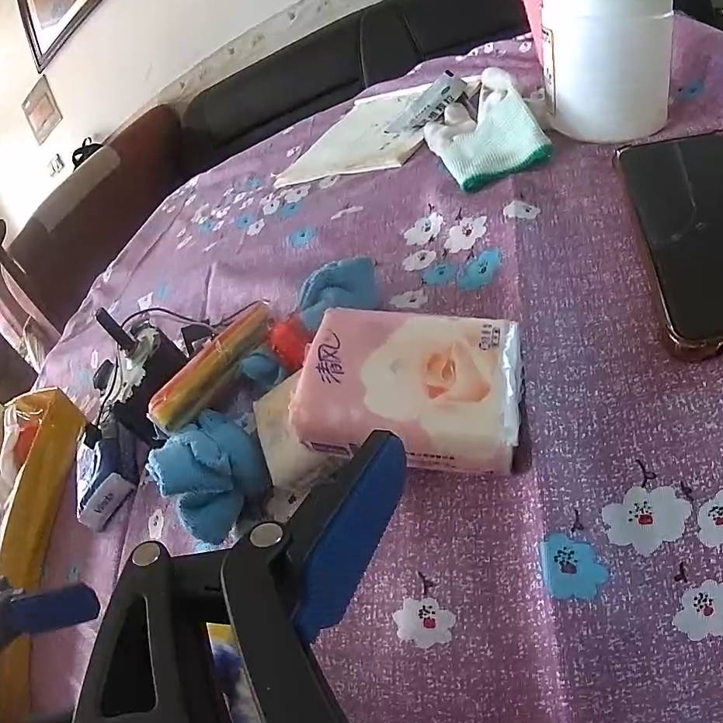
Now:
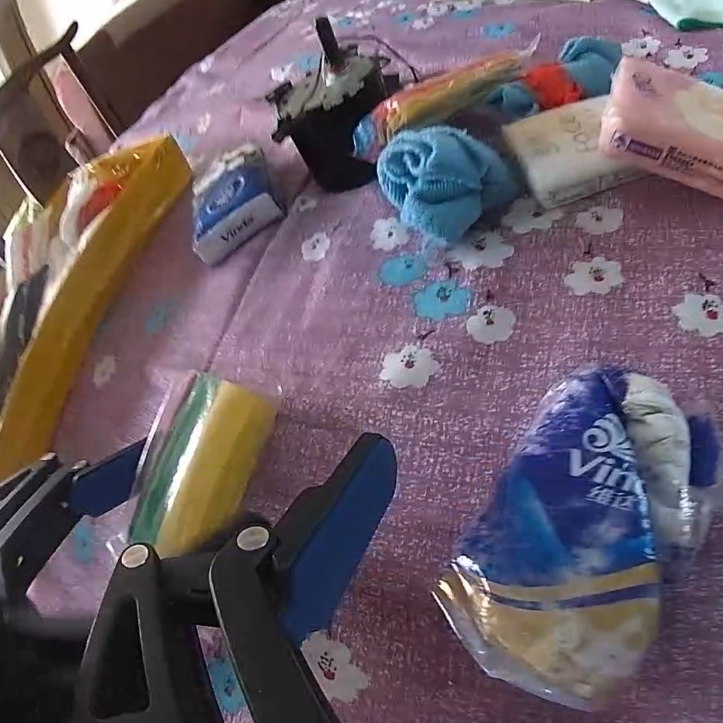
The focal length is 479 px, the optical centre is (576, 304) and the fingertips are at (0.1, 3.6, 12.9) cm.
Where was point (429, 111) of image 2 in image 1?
[180, 411]
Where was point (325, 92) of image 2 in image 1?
[122, 382]
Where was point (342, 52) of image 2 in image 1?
[133, 331]
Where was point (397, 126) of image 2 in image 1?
[163, 426]
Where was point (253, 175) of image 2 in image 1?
[107, 447]
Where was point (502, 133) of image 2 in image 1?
[254, 412]
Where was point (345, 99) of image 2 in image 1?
[134, 390]
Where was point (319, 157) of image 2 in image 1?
[143, 435]
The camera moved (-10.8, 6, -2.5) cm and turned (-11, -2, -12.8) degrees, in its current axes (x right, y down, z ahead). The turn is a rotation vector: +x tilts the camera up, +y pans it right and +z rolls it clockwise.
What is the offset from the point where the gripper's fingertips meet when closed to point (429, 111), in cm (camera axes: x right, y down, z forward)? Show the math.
Match in image 1: (180, 411)
Lens distortion: too large to triangulate
Depth by eye ≈ 18.7 cm
Right of the camera ≈ -6.3 cm
Down from the camera ≈ -8.3 cm
Offset = (right, down, depth) - fingertips = (-6.3, -8.3, 18.7) - (0.1, 3.6, 12.9) = (-6.4, -11.9, 5.8) cm
Between the fingers? no
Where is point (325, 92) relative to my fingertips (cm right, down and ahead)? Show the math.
Match in image 1: (122, 382)
Lens distortion: too large to triangulate
Depth by eye ≈ 19.4 cm
Right of the camera ≈ -12.3 cm
Down from the camera ≈ -10.3 cm
Offset = (right, down, depth) - fingertips = (-12.3, -10.3, 19.4) - (0.1, 3.6, 12.9) = (-12.4, -13.9, 6.5) cm
Between the fingers? no
